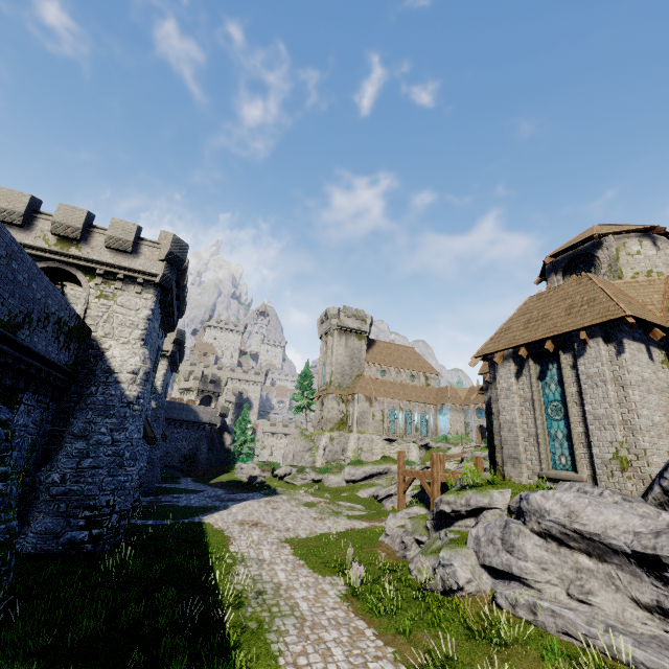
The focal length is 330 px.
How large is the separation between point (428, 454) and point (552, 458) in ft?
115

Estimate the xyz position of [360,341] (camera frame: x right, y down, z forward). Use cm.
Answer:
(435, 115, 5684)

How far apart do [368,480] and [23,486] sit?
29.9 meters

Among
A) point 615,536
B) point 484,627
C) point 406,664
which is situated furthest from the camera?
point 484,627

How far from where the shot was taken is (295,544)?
17562mm

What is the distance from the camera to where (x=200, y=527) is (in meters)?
20.2

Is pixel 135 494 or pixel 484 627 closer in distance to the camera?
pixel 484 627

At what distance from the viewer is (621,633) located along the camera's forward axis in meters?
8.02

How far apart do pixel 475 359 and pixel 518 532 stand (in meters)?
8.48

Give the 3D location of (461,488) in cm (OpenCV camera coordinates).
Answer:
(536, 650, 1411)

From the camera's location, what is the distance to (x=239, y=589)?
1195 cm

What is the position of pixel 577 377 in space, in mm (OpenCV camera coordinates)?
(9508, 1697, 13086)

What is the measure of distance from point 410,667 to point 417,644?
103 cm

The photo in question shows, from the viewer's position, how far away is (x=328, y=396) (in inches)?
2053

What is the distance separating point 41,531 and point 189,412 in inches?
1560

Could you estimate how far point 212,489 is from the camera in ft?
122

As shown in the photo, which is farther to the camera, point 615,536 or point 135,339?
point 135,339

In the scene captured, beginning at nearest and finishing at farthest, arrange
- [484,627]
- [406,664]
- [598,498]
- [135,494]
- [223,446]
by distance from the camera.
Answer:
[406,664] → [484,627] → [598,498] → [135,494] → [223,446]

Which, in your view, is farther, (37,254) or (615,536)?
(37,254)

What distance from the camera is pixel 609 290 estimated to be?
45.7 feet

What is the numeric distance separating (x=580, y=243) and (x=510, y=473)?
12.2m

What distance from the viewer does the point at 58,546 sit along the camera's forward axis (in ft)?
48.1

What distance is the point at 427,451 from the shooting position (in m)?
47.2
